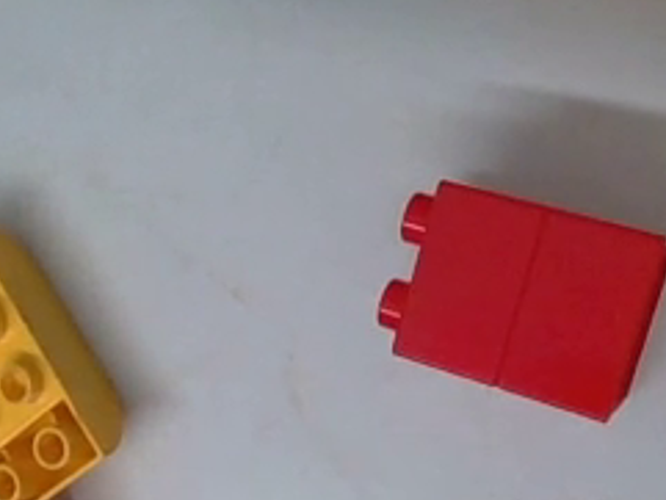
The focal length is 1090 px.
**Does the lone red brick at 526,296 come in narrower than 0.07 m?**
yes

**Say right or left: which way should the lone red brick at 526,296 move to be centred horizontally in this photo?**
left

